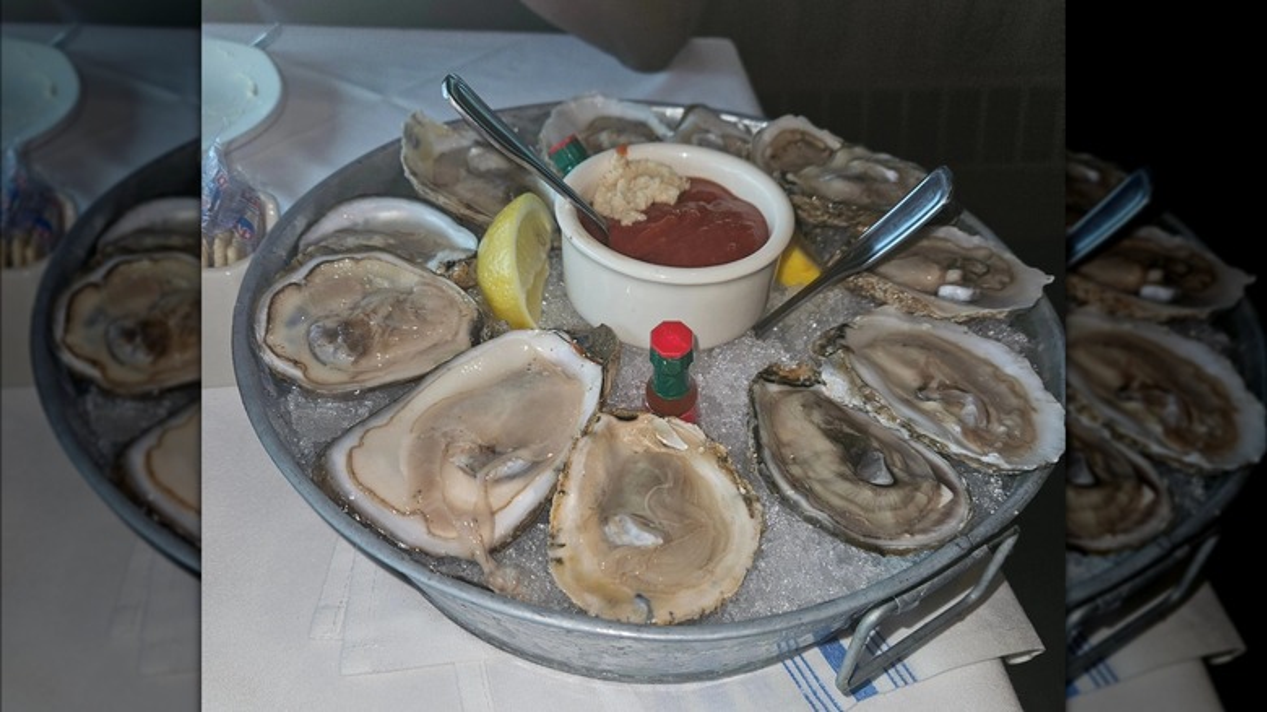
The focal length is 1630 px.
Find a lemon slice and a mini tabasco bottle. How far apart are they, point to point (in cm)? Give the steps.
Lemon slice: pixel (517, 260), depth: about 56.8 cm
Mini tabasco bottle: pixel (673, 373), depth: about 52.3 cm
Offset across the image: about 6.6 cm
Depth offset = 56.8 - 52.3 = 4.5 cm
Total distance = sqrt(offset across the image^2 + depth offset^2) = sqrt(6.6^2 + 4.5^2) = 8.0 cm
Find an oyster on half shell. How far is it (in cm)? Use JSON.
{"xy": [471, 444], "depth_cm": 54.0}
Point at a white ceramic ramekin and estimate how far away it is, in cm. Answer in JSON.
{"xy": [673, 285], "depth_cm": 56.4}
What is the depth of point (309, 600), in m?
0.559
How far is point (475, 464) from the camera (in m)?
0.533
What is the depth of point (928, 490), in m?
0.538
